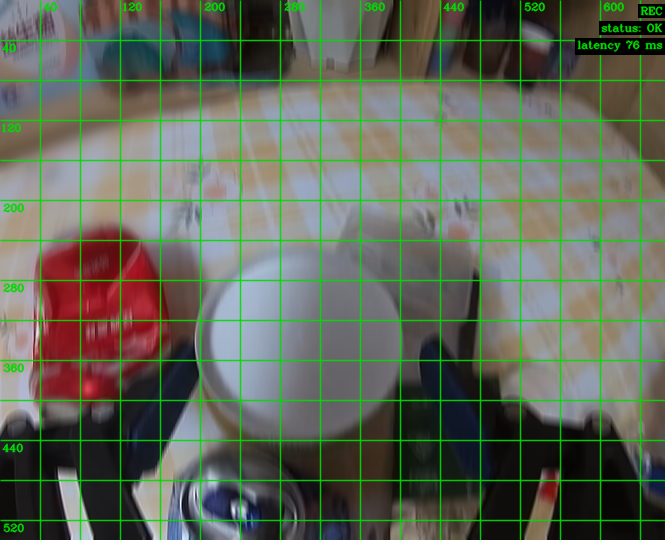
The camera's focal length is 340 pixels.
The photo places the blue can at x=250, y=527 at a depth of 9.9 cm.
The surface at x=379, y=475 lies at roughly 14.1 cm from the camera.
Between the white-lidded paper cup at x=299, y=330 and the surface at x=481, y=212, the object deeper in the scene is the surface at x=481, y=212.
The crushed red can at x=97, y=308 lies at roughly 13.1 cm from the camera.
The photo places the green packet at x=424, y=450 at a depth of 13.9 cm.
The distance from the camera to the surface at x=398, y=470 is 13.8 cm.
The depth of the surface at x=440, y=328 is 18.3 cm.
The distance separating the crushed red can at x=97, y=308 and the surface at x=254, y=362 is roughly 8.9 cm.
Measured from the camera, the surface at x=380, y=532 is 12.5 cm away.
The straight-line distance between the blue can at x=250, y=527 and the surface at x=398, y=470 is 7.3 cm.
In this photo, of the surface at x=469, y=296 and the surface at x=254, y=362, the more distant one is the surface at x=469, y=296.
